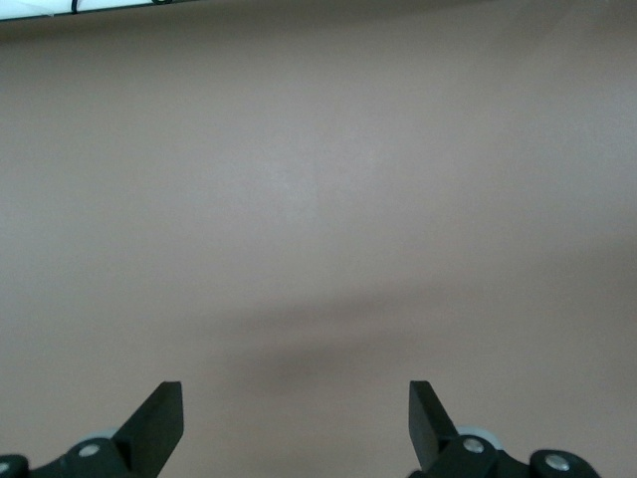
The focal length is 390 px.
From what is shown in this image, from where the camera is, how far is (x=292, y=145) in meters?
0.584

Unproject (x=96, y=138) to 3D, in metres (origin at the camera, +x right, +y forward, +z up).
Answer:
(-0.342, 0.580, 0.158)

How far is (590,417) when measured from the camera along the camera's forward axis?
2.009 ft

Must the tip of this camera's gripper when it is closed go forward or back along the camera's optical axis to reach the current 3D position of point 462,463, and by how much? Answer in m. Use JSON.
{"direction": "back", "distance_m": 0.067}

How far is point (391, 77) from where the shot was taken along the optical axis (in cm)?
57.9

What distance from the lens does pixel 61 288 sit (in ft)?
1.942

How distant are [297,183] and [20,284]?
45.4 cm

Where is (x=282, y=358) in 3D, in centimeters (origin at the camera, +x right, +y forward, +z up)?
(-6.2, 60.5, -18.1)

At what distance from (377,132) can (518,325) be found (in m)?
0.372

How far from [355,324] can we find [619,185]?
0.462 metres

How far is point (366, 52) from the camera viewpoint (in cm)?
57.8

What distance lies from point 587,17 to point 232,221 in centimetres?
62.1

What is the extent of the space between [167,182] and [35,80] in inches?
9.79

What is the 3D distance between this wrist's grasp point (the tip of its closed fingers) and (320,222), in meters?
0.438

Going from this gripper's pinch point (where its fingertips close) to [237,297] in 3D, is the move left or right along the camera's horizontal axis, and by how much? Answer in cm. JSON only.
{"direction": "left", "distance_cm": 12.0}

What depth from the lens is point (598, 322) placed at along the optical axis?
604 millimetres

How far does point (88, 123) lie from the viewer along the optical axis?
578 millimetres

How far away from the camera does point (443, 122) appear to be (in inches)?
23.01

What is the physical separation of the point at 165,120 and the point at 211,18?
16.9cm

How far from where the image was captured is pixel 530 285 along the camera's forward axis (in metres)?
0.601

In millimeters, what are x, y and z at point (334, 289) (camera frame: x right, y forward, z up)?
(21, 599, -71)

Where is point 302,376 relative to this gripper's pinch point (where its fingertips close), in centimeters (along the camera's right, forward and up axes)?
(-2.0, 44.3, -14.8)
